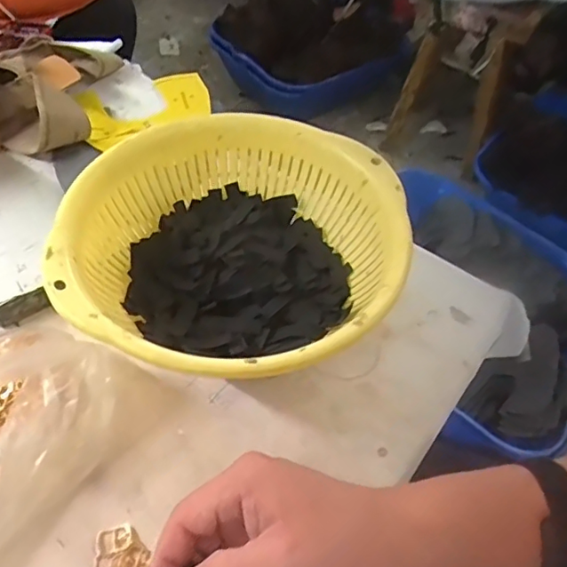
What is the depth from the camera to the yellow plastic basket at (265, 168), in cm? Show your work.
Edge pixels: (45, 245), (413, 245)
Real size across the view ≈ 31.6 cm
Apparent size = 413 - 45 = 368 px
Focal length ≈ 570 px
Depth = focal length * real size / apparent size = 570 * 31.6 / 368 = 48.9 cm
